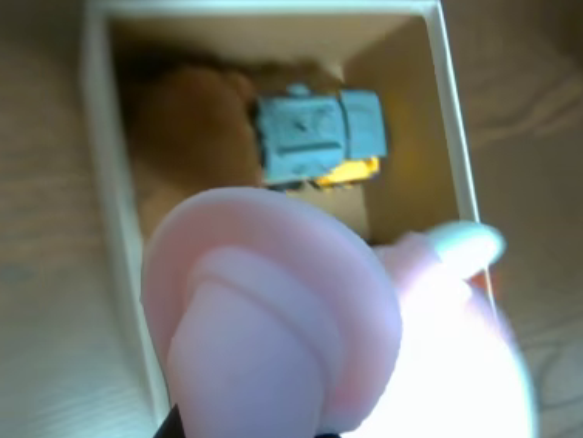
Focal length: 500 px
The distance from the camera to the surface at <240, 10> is 0.25 m.
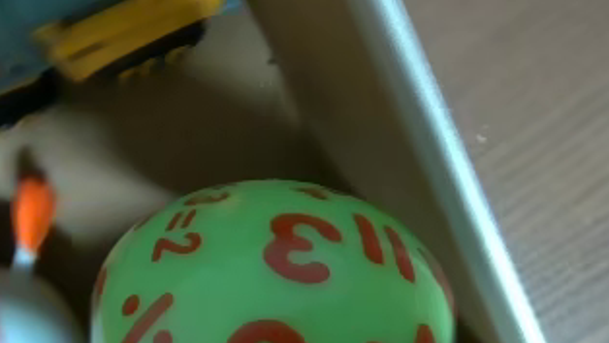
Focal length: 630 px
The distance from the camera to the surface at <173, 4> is 0.14 m.
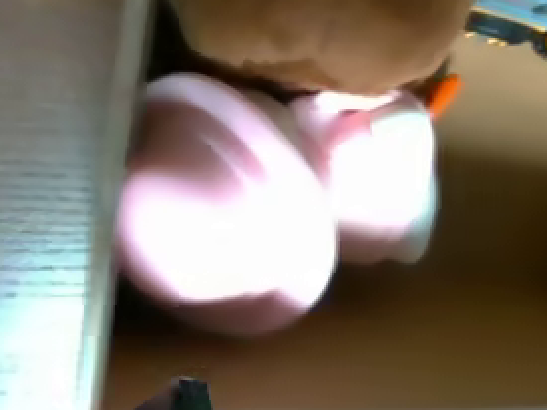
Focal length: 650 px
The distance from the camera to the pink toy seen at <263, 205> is 0.15 m.
